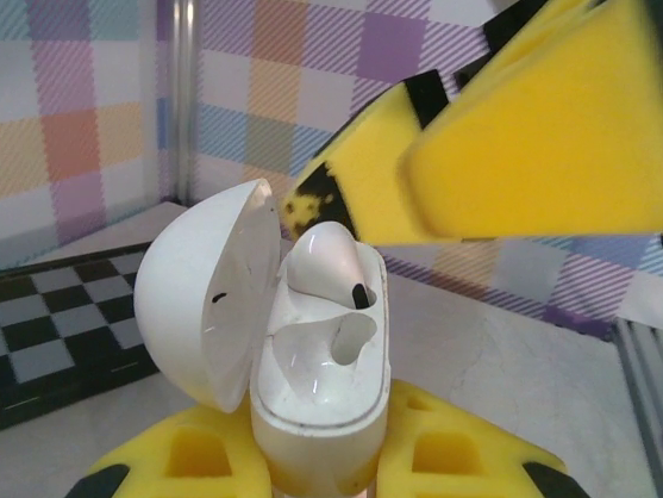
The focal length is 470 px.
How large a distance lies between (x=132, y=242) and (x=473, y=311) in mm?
480

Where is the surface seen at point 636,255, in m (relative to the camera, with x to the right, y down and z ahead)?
(0.409, 0.009, 0.632)

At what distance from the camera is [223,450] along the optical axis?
6.6 centimetres

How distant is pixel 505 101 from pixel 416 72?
2.083 ft

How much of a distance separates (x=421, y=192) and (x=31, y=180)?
64.7cm

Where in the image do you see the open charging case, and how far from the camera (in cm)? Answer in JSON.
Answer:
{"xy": [321, 428], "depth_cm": 5.9}

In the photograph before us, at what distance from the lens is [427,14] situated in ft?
2.028

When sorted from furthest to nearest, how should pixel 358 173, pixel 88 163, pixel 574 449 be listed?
1. pixel 88 163
2. pixel 574 449
3. pixel 358 173

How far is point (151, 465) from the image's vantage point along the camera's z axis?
61mm

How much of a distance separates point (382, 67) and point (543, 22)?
2.056 ft

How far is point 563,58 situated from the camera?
61 mm

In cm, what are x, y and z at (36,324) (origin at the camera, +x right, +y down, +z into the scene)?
(-26.7, 6.8, 41.5)

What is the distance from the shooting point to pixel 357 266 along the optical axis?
82mm

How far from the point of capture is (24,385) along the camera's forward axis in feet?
1.162

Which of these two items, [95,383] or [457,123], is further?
[95,383]

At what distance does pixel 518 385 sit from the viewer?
50.6cm

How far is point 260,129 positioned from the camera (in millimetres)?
772

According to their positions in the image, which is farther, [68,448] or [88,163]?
[88,163]
